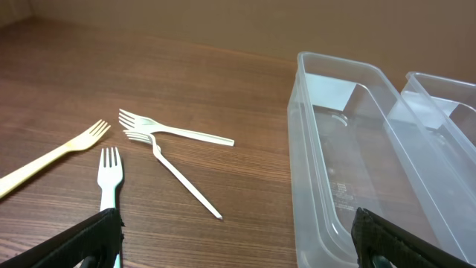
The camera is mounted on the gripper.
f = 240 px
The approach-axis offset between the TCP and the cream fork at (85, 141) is 0.197 m.
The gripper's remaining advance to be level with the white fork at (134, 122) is 0.247 m.
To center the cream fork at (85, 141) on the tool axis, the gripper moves 0.194 m left and 0.068 m down.
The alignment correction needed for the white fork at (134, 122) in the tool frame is 0.148 m left and 0.064 m down.
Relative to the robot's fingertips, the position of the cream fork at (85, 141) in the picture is higher.
